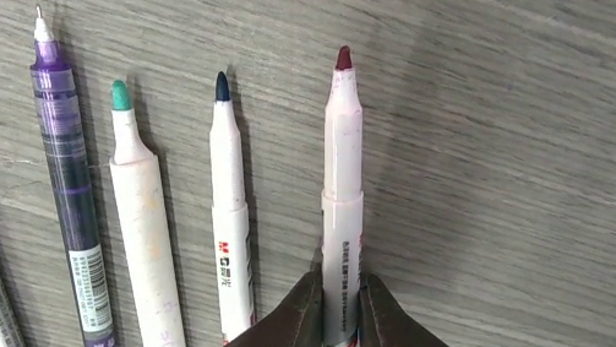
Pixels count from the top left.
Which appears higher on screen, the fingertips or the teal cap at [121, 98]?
The teal cap at [121, 98] is higher in the picture.
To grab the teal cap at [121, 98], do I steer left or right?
It's left for the teal cap at [121, 98].
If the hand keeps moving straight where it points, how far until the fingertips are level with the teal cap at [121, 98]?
2.1 cm or so.
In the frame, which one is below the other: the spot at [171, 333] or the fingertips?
In the frame, the spot at [171, 333] is below the fingertips.
